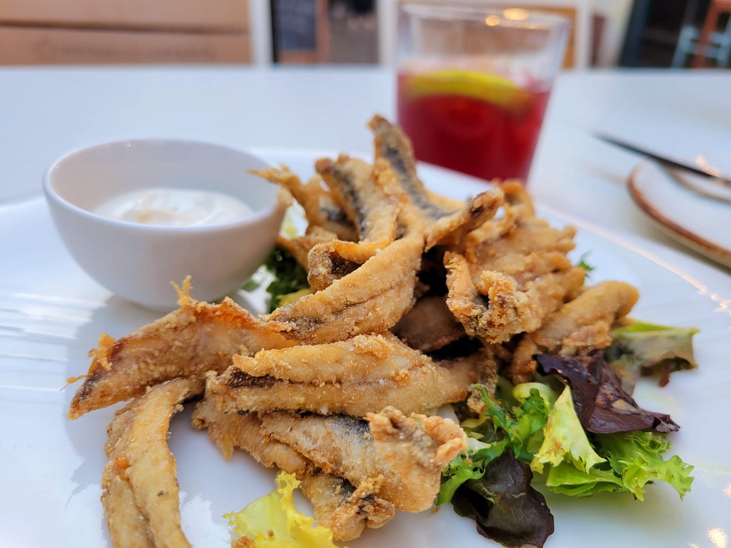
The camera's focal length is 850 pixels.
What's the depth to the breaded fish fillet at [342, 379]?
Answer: Maybe 26.0 centimeters.
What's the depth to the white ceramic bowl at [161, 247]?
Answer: Maybe 29.7 centimeters.
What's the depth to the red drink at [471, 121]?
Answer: Maybe 42.8 centimeters.
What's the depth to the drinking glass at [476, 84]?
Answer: Maybe 42.1 centimeters.
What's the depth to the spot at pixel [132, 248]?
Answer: Maybe 29.5 centimeters.
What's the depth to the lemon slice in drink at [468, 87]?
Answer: Maybe 42.2 centimeters.
